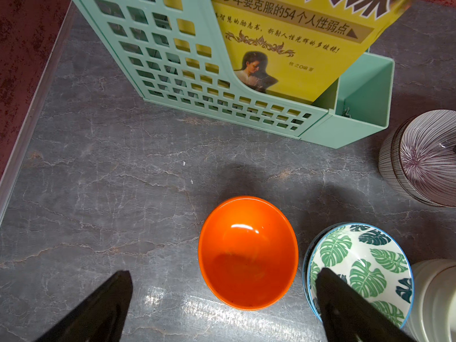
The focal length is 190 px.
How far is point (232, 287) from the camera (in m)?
0.23
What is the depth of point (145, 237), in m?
0.28
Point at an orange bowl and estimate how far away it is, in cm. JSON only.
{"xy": [247, 252], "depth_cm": 25.4}
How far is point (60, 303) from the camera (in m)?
0.26
